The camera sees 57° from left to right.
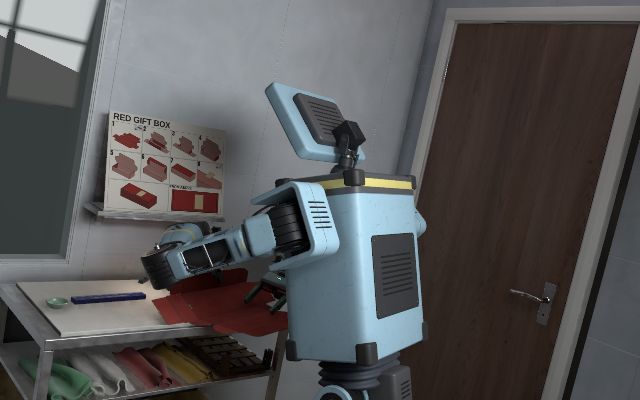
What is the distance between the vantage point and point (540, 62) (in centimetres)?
219.7

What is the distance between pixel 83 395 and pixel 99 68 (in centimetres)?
93.8

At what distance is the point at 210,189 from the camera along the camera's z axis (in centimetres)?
202.5

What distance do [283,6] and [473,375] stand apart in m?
1.57

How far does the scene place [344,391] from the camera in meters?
1.43

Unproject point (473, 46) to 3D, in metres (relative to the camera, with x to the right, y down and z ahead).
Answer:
(0.622, -0.622, 2.413)

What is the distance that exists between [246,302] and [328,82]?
38.53 inches

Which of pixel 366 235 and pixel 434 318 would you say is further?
pixel 434 318

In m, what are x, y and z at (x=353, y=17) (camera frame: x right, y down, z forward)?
(0.136, -0.739, 2.411)

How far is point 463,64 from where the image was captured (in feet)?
8.01

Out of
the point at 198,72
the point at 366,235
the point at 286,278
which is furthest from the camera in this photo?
the point at 198,72

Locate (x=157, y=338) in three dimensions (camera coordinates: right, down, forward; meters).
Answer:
(-0.448, 0.382, 1.641)

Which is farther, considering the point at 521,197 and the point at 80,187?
the point at 521,197

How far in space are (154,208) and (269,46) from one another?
0.74m

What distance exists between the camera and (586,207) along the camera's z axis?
2038 mm

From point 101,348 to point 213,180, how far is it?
0.65m

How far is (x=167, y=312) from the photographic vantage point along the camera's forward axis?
1682mm

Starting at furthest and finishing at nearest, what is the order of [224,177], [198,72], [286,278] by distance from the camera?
[224,177]
[198,72]
[286,278]

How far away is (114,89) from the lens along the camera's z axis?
1835 millimetres

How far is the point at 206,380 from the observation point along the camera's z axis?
1802mm

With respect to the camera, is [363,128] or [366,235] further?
[363,128]

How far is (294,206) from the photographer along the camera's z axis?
1361 mm

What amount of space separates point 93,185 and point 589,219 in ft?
5.35
